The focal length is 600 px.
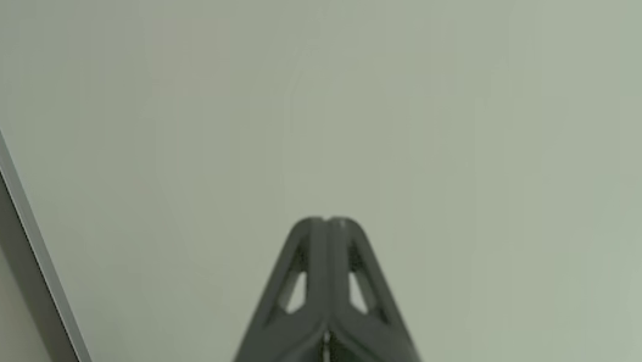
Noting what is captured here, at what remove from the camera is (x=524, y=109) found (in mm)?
600

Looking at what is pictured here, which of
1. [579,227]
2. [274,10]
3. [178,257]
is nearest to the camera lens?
[274,10]

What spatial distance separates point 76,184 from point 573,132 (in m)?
0.554

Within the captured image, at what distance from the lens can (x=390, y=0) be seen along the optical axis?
55.8 centimetres

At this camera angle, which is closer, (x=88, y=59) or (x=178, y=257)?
(x=88, y=59)

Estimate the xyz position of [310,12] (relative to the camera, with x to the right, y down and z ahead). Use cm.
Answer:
(-0.9, -16.1, 57.2)

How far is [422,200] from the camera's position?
672 millimetres

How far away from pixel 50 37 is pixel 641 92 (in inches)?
23.14

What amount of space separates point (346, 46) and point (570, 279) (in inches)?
15.45

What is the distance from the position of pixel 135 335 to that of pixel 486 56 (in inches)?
23.39

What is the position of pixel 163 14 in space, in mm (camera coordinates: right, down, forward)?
(-152, -164, 583)

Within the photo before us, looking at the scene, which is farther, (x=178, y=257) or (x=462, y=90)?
(x=178, y=257)

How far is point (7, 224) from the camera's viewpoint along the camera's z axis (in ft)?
2.613

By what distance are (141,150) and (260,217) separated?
6.10 inches

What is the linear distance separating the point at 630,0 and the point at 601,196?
21.1 cm

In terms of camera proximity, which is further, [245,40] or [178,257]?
[178,257]

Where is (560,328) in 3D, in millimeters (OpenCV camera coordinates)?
(310, 189, 758)

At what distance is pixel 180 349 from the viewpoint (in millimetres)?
834

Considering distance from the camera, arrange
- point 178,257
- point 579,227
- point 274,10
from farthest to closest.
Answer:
point 178,257
point 579,227
point 274,10

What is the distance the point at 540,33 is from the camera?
55.7cm

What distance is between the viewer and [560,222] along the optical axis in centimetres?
66.9

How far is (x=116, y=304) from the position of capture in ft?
2.610

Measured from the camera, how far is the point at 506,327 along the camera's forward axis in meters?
0.764
